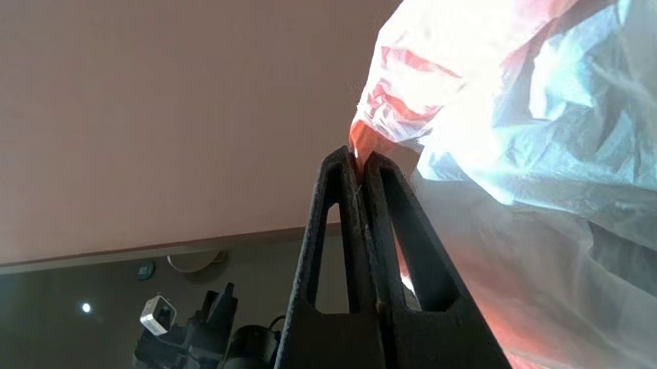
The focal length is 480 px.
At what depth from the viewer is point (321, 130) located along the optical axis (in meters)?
0.704

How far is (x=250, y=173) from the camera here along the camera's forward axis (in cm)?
74.1

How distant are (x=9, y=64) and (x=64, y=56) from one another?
81 mm

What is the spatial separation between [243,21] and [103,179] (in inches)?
13.46

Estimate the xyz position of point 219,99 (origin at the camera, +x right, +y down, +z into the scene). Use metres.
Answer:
(-0.158, -0.123, 0.685)

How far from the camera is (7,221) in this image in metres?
0.782

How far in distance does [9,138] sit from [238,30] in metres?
0.395

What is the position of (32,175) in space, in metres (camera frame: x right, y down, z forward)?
(-0.469, -0.015, 0.741)

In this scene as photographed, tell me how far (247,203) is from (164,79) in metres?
0.229

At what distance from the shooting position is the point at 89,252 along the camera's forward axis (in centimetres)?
81.5

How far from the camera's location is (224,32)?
641 millimetres

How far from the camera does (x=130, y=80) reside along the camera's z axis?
0.674 metres

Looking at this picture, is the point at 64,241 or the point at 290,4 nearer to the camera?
the point at 290,4

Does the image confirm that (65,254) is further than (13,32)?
Yes

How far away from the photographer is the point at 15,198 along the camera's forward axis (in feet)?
2.497

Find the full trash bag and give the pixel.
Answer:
(550, 138)

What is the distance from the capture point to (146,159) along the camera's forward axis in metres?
0.731
